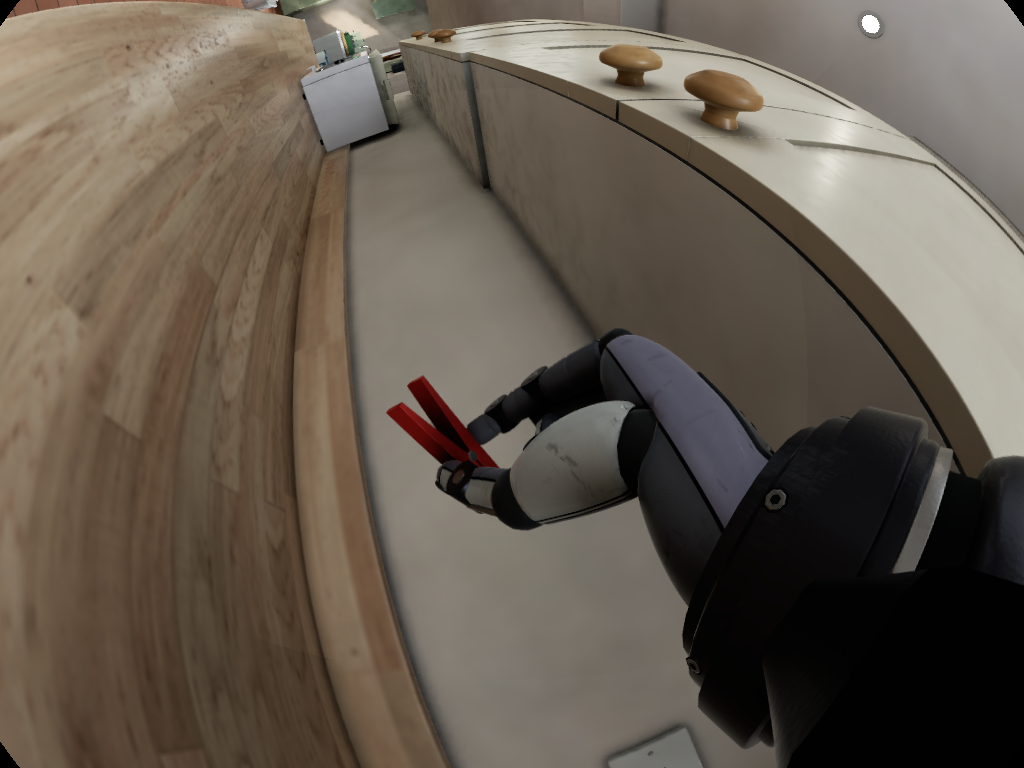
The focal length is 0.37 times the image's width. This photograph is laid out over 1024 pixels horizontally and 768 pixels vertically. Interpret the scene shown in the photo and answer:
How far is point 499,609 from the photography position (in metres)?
0.335

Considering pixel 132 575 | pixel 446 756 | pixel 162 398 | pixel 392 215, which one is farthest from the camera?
pixel 392 215

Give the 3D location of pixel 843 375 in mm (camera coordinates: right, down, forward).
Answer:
(173, -4, 143)

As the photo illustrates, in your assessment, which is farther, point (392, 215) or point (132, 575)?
point (392, 215)

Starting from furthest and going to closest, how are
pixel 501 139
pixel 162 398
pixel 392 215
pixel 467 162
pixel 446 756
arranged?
1. pixel 467 162
2. pixel 392 215
3. pixel 501 139
4. pixel 446 756
5. pixel 162 398

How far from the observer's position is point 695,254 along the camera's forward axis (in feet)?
0.779

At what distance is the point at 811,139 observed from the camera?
203 mm

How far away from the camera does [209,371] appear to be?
0.994ft

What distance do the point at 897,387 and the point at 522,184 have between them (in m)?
0.573

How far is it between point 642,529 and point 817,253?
1.040ft

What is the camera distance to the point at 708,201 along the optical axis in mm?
200

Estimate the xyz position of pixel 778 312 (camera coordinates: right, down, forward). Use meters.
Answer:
(0.156, -0.042, 0.179)

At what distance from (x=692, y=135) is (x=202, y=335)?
18.59 inches

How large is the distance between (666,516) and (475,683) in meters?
0.365

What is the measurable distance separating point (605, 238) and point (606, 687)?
45.8 centimetres

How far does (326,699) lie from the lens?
0.256 meters

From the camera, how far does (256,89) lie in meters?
0.505

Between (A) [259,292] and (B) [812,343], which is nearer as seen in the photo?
(B) [812,343]

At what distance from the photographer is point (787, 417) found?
196mm

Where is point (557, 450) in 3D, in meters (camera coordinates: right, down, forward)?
(0.010, 0.015, 0.085)

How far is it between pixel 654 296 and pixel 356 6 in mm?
7167

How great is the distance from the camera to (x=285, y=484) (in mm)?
390
